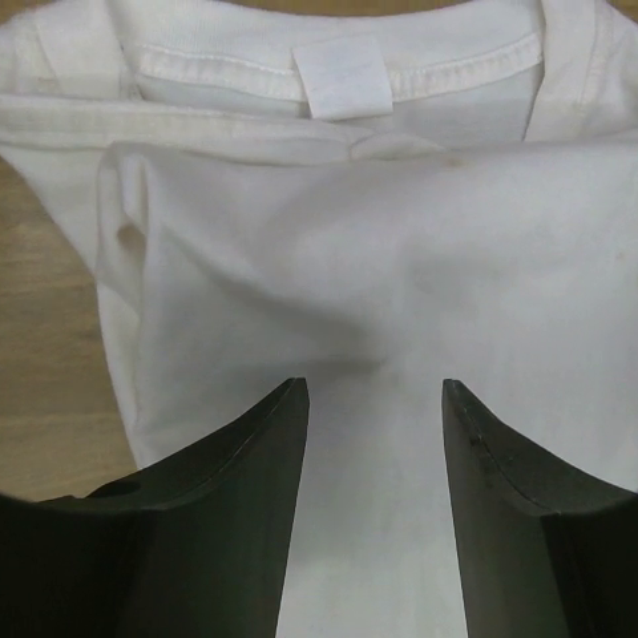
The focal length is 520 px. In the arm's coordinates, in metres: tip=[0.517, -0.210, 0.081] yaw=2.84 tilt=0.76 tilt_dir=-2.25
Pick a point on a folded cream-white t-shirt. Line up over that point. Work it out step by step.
Folded cream-white t-shirt: pixel (499, 253)
Where the gripper would land: (361, 379)
Error right in the picture: about 0.043 m
Error up in the picture: about 0.038 m
Picture right, in the arm's axes = (cos(yaw), sin(yaw)) = (cos(2.84), sin(2.84)) = (-0.955, 0.297)
Picture up, in the arm's axes = (-sin(yaw), cos(yaw)) = (-0.297, -0.955)
Move = error right * picture right + error up * picture up = 0.043 * (-0.955, 0.297) + 0.038 * (-0.297, -0.955) = (-0.052, -0.024) m
New position = tip + move = (0.517, -0.210) + (-0.052, -0.024) = (0.465, -0.234) m
Length of the move = sqrt((-0.052)^2 + (-0.024)^2) = 0.057 m
Lined up already (within 0.02 m)? 0.057 >= 0.02, so no
